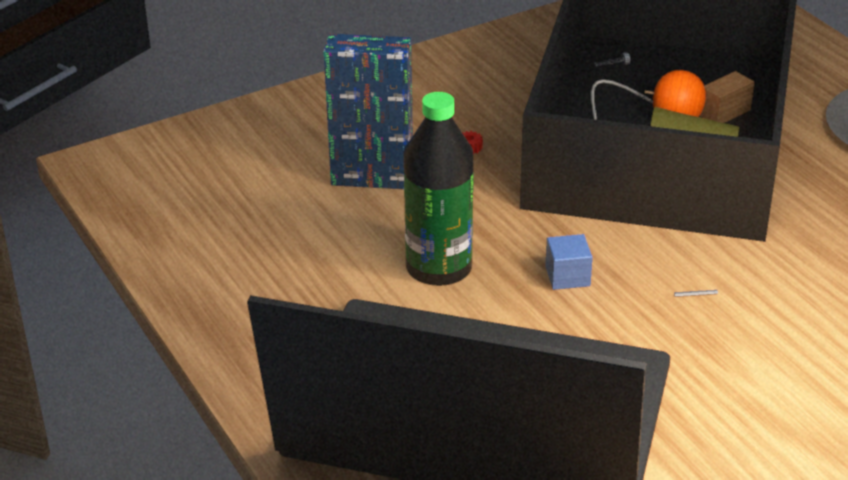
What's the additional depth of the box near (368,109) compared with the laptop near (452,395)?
0.39 m

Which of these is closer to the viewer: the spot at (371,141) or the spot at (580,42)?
the spot at (371,141)

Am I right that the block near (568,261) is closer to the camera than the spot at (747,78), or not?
yes

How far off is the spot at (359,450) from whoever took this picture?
1.40 m

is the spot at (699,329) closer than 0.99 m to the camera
no

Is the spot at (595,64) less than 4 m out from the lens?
yes

